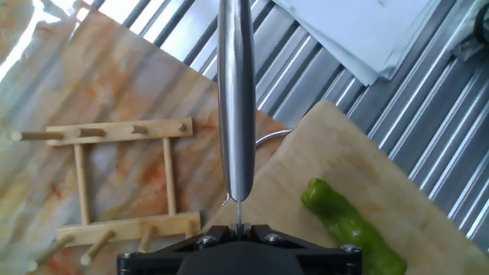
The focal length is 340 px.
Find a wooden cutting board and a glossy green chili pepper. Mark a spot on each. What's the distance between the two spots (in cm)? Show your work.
Wooden cutting board: at (326, 151), depth ≈ 41.9 cm
Glossy green chili pepper: at (350, 229), depth ≈ 39.0 cm
Difference across the image ≈ 8.8 cm
Depth difference = 41.9 - 39.0 = 2.9 cm
Straight-line distance = sqrt(difference across the image^2 + depth difference^2) = sqrt(8.8^2 + 2.9^2) = 9.3 cm
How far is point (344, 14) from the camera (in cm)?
43.6
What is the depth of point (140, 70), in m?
0.402
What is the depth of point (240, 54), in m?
0.142
